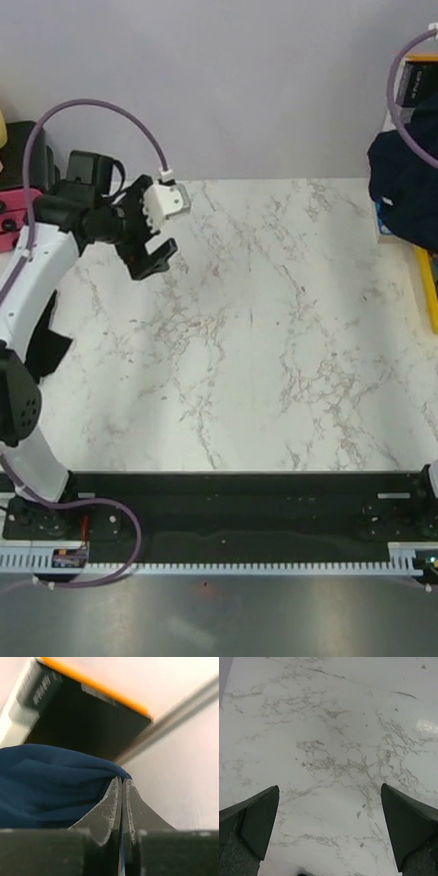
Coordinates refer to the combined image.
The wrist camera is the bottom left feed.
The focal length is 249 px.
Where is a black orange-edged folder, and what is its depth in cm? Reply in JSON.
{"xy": [76, 718], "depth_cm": 44.9}
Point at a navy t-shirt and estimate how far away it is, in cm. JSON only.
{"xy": [19, 781], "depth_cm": 20.1}
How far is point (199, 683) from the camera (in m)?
0.449
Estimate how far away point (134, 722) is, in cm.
48.1
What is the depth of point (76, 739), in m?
0.495
